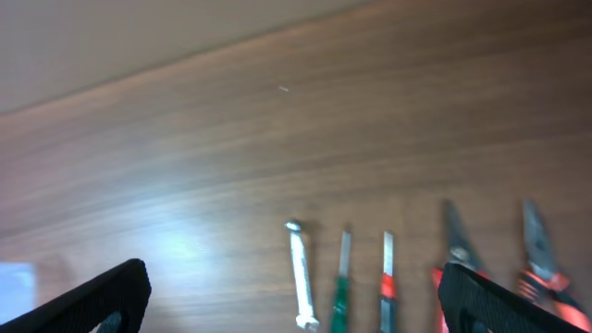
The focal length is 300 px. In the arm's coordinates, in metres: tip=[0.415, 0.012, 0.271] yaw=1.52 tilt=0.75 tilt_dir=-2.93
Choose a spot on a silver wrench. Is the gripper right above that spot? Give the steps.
Silver wrench: pixel (299, 257)
Spot straight below the gripper: (349, 260)
Offset right in the picture ≈ -0.061 m
Offset up in the picture ≈ 0.004 m
Picture right, in the arm's axes = (cos(yaw), sin(yaw)) = (cos(1.52), sin(1.52)) = (0.051, 0.999)
Picture up, in the arm's axes = (-sin(yaw), cos(yaw)) = (-0.999, 0.051)
Move = offset right × picture right + offset up × picture up = -0.061 × (0.051, 0.999) + 0.004 × (-0.999, 0.051) = (-0.007, -0.061) m
Goal = tip + move = (0.415, 0.012) + (-0.007, -0.061) = (0.408, -0.049) m
Distance to move = √((-0.007)² + (-0.061)²) = 0.061 m
Lined up (within 0.02 m)? 0.061 ≥ 0.02, so no
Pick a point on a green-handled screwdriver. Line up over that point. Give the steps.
Green-handled screwdriver: pixel (339, 306)
Spot straight below the gripper: (349, 260)
Offset right in the picture ≈ -0.013 m
Offset up in the picture ≈ -0.051 m
Picture right, in the arm's axes = (cos(yaw), sin(yaw)) = (cos(1.52), sin(1.52)) = (0.051, 0.999)
Picture up, in the arm's axes = (-sin(yaw), cos(yaw)) = (-0.999, 0.051)
Move = offset right × picture right + offset up × picture up = -0.013 × (0.051, 0.999) + (-0.051) × (-0.999, 0.051) = (0.050, -0.016) m
Goal = tip + move = (0.415, 0.012) + (0.050, -0.016) = (0.465, -0.004) m
Distance to move = √(0.050² + (-0.016)²) = 0.052 m
Already lined up (within 0.02 m)? 0.052 ≥ 0.02, so no
